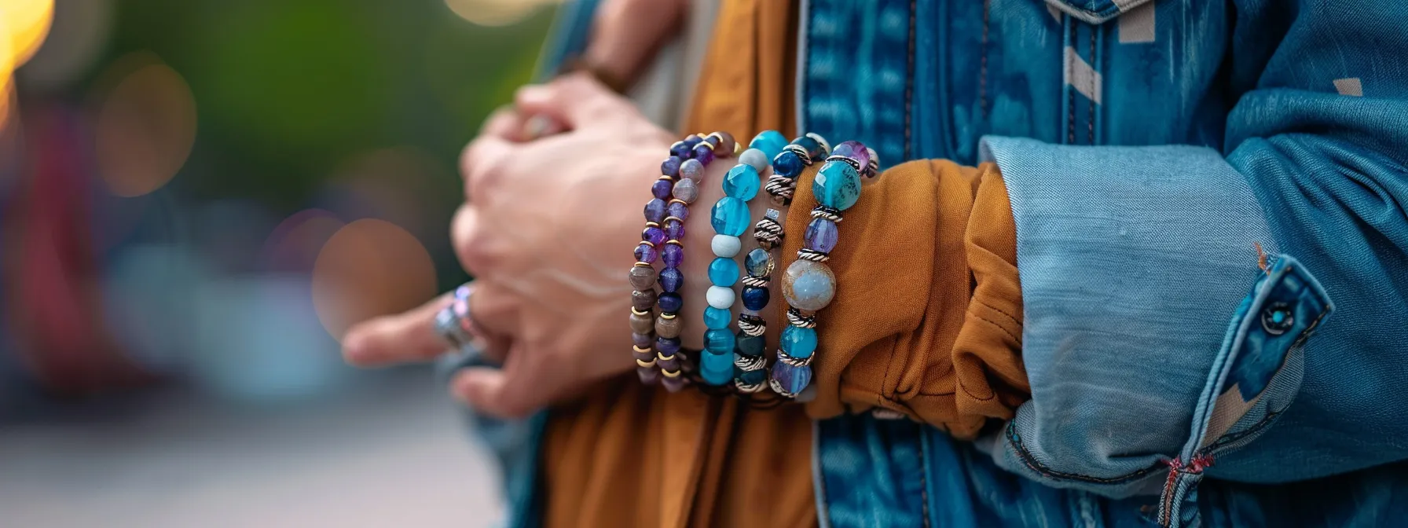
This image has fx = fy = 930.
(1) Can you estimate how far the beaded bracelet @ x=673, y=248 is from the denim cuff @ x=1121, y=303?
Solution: roughly 14.9 centimeters
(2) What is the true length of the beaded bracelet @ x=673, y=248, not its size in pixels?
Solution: 9.1 centimeters or so.
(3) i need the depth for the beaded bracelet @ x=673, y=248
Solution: The camera is 33.4 centimeters from the beaded bracelet @ x=673, y=248.
